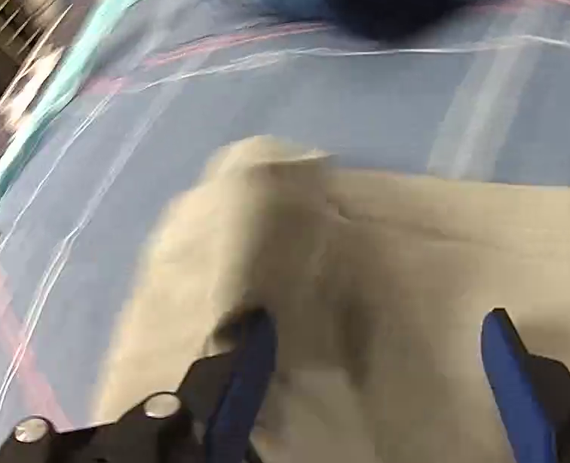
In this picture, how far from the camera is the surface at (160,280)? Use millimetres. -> 211 millimetres
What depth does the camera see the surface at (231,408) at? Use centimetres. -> 8.7 centimetres
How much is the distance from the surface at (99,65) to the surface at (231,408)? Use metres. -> 0.748 metres
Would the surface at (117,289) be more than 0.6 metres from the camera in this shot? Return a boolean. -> false
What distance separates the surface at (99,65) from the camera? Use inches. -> 27.5 inches
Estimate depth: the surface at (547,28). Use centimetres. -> 18.1 centimetres
